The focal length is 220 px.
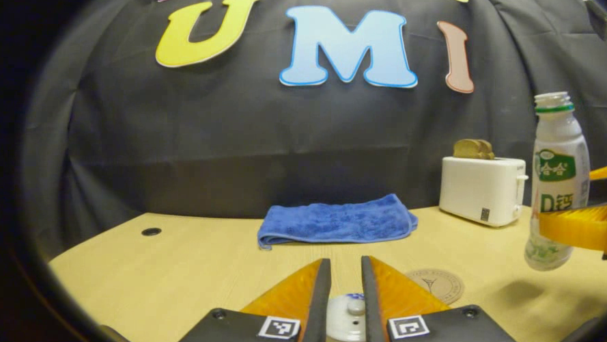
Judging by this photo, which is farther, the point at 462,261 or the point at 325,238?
the point at 325,238

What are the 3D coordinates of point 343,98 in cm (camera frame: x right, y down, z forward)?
(10.0, -21.9, 54.6)

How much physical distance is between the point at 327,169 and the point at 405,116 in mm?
279

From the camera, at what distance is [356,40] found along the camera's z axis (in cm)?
52.2

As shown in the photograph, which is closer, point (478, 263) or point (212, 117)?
point (478, 263)

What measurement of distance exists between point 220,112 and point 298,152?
24.9cm

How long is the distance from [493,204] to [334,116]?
1.526 feet

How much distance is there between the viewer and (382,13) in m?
0.507

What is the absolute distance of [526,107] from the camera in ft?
1.254

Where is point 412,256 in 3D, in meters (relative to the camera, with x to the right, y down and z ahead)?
(0.186, 0.177, 0.328)

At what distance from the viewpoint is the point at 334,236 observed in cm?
43.5

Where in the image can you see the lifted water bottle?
(556,178)

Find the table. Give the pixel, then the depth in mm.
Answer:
(178,262), 334 mm

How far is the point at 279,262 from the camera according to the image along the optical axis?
365 mm

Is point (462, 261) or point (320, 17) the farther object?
point (320, 17)

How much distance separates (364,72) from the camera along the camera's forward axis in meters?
0.533

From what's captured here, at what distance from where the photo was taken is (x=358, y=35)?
52.0 cm

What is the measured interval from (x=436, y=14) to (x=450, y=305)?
973mm

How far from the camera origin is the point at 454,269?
252mm
